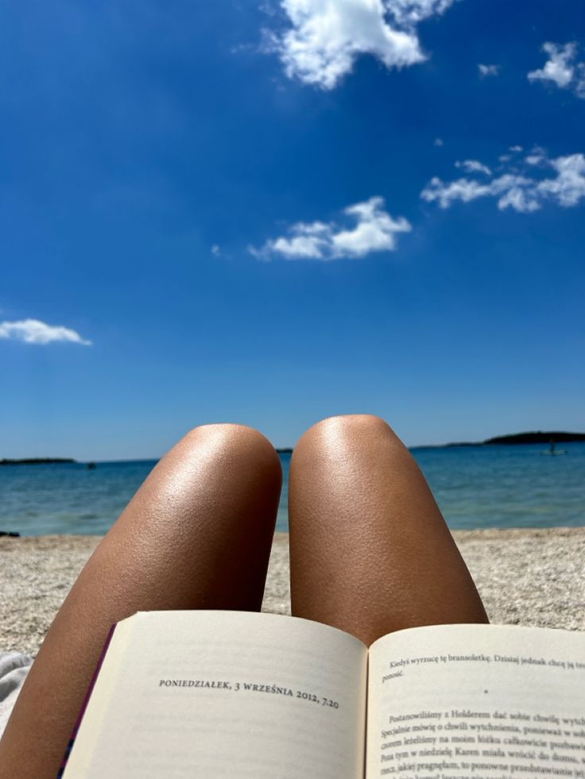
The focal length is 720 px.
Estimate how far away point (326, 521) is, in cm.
49.8
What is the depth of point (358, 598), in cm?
44.1
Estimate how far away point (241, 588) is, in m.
0.474
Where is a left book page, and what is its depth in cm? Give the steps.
Pixel: (226, 699)
Edge pixels: (87, 708), (364, 692)
Apparent span = sqrt((364 - 87)^2 + (708 - 692)^2) = 277 px
Actual span: about 13.0 cm
Distance = focal length * actual span / apparent span = 720 * 13.0 / 277 = 33.8 cm
